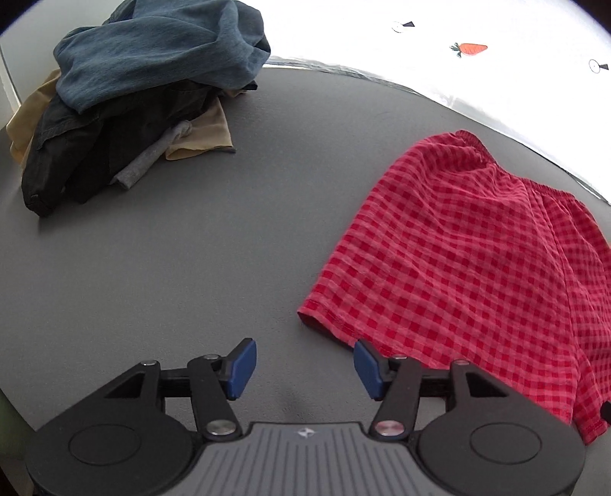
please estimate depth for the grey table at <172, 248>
23.8 cm.

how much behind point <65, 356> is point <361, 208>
9.4 cm.

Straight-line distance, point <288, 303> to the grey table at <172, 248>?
11.8 cm.

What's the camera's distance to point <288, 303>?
21.8 cm.

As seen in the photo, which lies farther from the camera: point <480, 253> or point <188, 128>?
Point <188, 128>.

